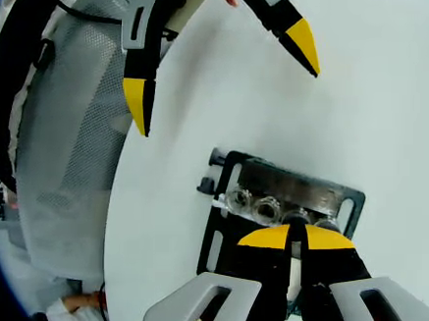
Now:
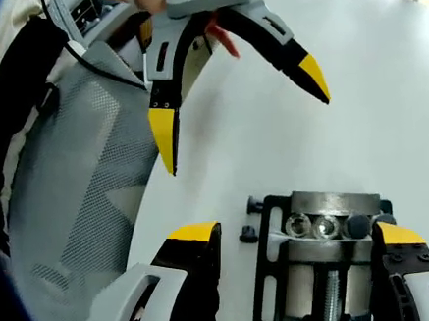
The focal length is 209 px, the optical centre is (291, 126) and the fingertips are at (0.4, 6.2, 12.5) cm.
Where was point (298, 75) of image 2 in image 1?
[286, 41]
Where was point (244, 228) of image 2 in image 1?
[203, 180]
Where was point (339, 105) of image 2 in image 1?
[340, 72]
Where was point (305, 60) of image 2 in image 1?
[296, 26]
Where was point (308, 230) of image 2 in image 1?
[248, 207]
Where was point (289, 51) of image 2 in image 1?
[277, 13]
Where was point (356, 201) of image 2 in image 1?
[314, 192]
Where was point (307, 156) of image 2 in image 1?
[288, 118]
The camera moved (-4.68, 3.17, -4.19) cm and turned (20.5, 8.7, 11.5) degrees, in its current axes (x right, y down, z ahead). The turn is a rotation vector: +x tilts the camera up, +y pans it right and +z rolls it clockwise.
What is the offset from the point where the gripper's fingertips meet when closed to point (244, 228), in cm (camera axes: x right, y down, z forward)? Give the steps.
Match in image 1: (203, 180)
Lens distortion: large, but it has little effect on this depth
With the camera's turn undone = (203, 180) rotated by (-20.5, -8.7, -11.5) degrees = (164, 309)
Parallax in y = 309 - 228 = 81 px
Pixels from centre = 309 - 126 = 183 px
Depth = (focal length · move down - pixels from centre · move ahead) / parallax = (209 · 3.17 - 183 · (-4.19)) / 81 = (662.53 - (-766.77)) / 81 = 1429.3 / 81 = 17.6 cm
Right of the camera ≈ -4.4 cm
Down from the camera ≈ 9.6 cm
From the fingertips = (right, down, depth) - fingertips = (-4.4, 9.6, 17.6) - (0.4, 6.2, 12.5) = (-4.8, 3.4, 5.1) cm
Would the fingertips close on that exact spot? no
